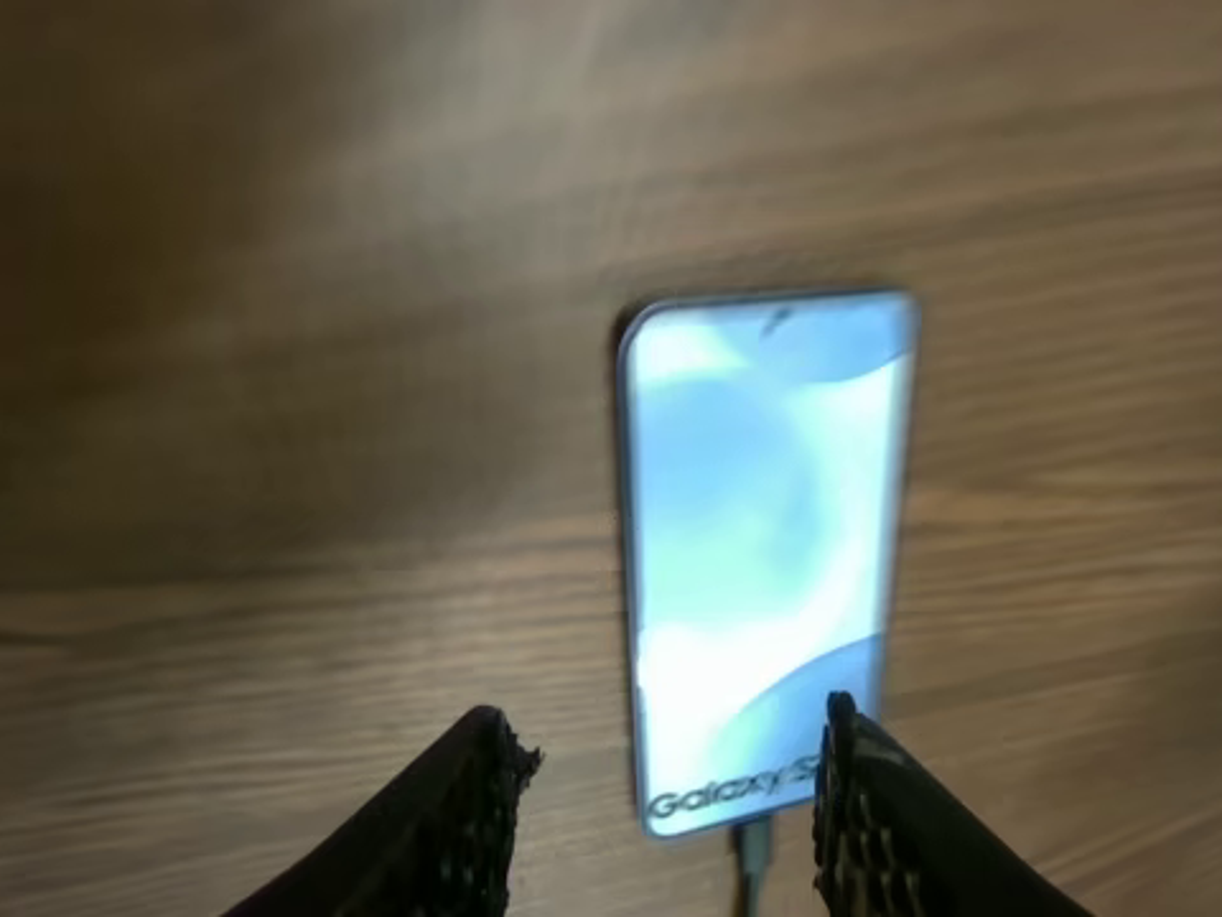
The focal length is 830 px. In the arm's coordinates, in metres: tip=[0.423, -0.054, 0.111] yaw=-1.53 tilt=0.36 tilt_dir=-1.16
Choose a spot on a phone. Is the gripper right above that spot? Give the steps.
Phone: pixel (759, 378)
Going straight down, the gripper lands at: (517, 457)
Error right in the image ≈ 0.057 m
Error up in the image ≈ 0.018 m
Image right, in the arm's axes = (cos(yaw), sin(yaw)) = (cos(-1.53), sin(-1.53)) = (0.041, -0.999)
Image up, in the arm's axes = (-sin(yaw), cos(yaw)) = (0.999, 0.041)
Move = error right × image right + error up × image up = 0.057 × (0.041, -0.999) + 0.018 × (0.999, 0.041) = (0.020, -0.056) m
Goal = tip + move = (0.423, -0.054) + (0.020, -0.056) = (0.443, -0.110) m
Length of the move = √(0.020² + (-0.056)²) = 0.059 m
Lined up (within 0.02 m)? 0.059 ≥ 0.02, so no
